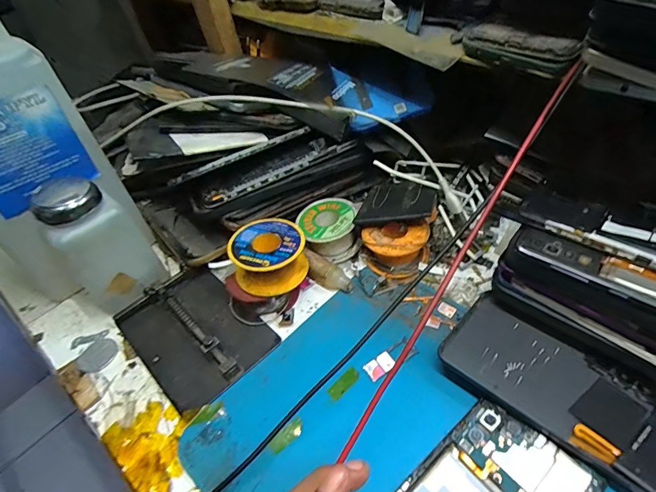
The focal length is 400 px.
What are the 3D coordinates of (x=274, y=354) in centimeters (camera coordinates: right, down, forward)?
(-3.7, 7.7, 29.1)

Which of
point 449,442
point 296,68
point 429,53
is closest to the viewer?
point 449,442

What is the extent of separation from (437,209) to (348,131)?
0.342ft

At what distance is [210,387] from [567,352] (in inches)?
9.42

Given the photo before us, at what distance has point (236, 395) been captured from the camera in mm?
273

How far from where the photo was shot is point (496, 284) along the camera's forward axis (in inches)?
10.78

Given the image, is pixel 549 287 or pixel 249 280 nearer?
pixel 549 287

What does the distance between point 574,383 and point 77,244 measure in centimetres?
33.9

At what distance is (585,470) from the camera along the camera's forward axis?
0.201m

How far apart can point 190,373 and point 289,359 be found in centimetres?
6.9

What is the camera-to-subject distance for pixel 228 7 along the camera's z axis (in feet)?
1.364

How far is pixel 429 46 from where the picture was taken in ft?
0.927

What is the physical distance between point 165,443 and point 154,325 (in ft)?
0.316

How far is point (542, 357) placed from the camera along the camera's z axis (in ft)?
0.811

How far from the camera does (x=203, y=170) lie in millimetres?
332

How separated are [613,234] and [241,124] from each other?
316 millimetres

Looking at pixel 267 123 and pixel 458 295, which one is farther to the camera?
pixel 267 123

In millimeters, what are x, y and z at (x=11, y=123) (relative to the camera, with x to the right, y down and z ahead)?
(-206, -81, 284)

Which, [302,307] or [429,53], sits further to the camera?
[302,307]

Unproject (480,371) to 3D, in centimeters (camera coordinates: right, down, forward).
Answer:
(9.7, 7.9, 24.5)

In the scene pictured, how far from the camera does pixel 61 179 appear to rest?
0.316m

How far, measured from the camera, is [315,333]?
0.295 meters

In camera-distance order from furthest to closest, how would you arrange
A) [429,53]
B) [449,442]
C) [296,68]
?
[296,68] > [429,53] > [449,442]
